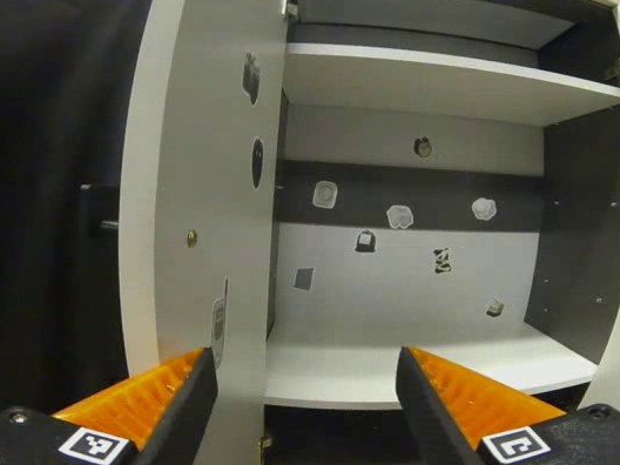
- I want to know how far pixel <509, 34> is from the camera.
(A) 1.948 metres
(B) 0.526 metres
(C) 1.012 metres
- B
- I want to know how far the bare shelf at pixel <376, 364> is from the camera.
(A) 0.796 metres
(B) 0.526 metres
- B
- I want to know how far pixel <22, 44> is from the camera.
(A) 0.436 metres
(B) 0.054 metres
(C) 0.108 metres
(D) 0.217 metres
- A
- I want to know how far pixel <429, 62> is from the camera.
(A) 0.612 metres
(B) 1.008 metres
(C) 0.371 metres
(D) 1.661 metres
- C
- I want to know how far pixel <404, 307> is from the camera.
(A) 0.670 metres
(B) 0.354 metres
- A
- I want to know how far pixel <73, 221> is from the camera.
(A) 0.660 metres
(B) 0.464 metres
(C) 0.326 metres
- A
